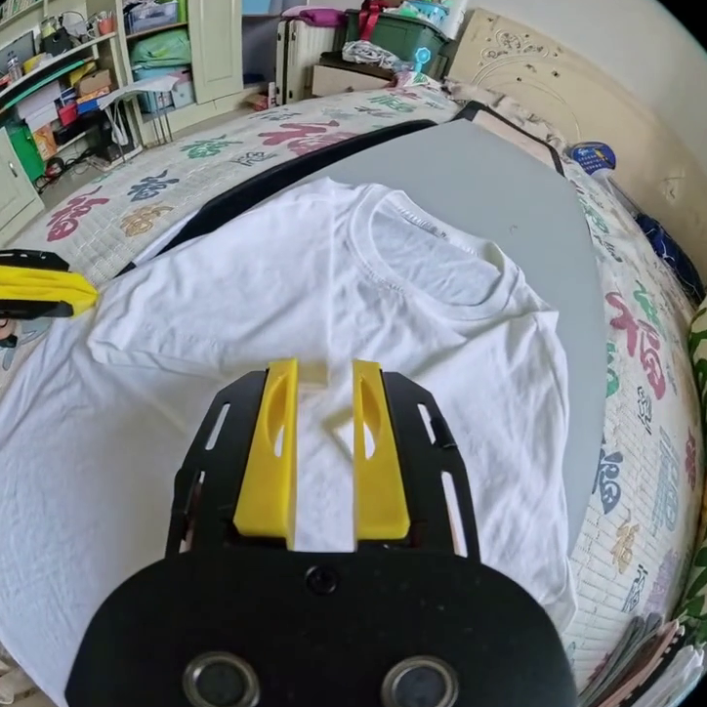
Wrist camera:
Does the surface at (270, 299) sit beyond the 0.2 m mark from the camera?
yes
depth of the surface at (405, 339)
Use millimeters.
386
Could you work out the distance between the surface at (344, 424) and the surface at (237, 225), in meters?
0.353
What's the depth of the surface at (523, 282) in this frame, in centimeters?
47.8
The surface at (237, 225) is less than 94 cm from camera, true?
yes
